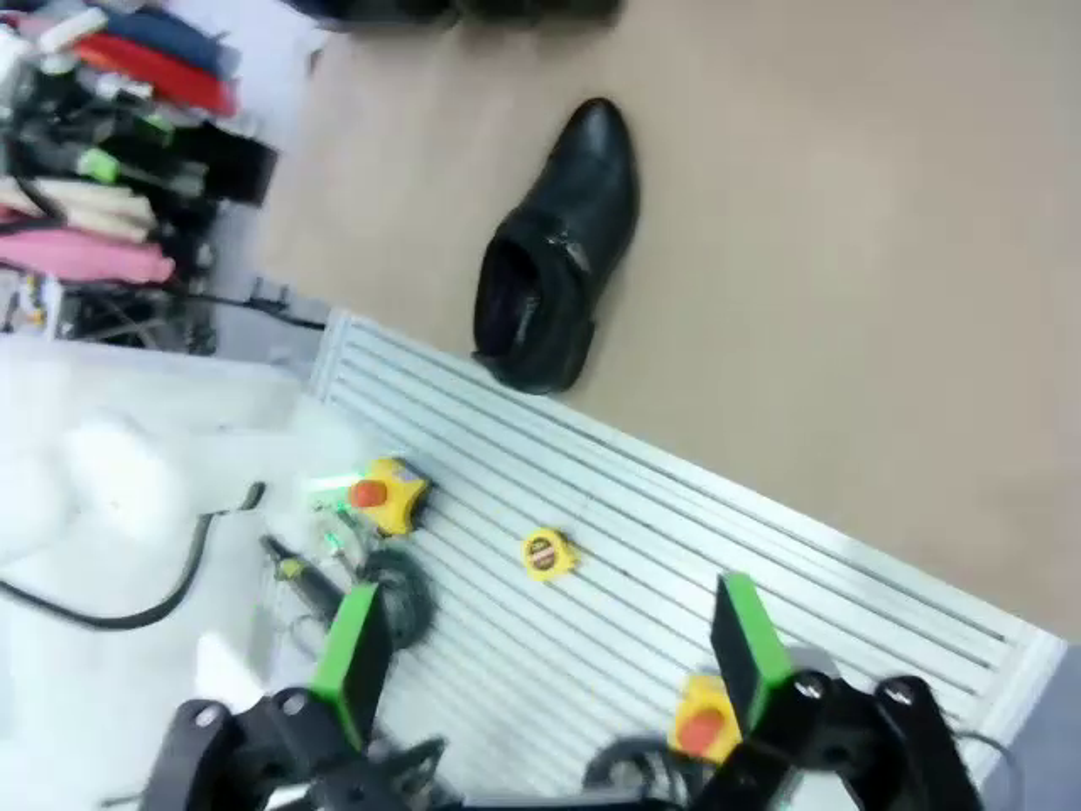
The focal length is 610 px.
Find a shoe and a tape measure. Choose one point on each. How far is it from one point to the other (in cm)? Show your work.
Shoe: at (553, 254), depth ~ 46.1 cm
Tape measure: at (546, 553), depth ~ 69.3 cm
Gap across the image ~ 28.1 cm
Depth gap = 69.3 - 46.1 = 23.2 cm
Total distance = sqrt(gap across the image**2 + depth gap**2) = sqrt(28.1**2 + 23.2**2) = 36.4 cm
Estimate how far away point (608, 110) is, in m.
0.490
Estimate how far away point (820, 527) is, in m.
0.544
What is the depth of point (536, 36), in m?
0.571
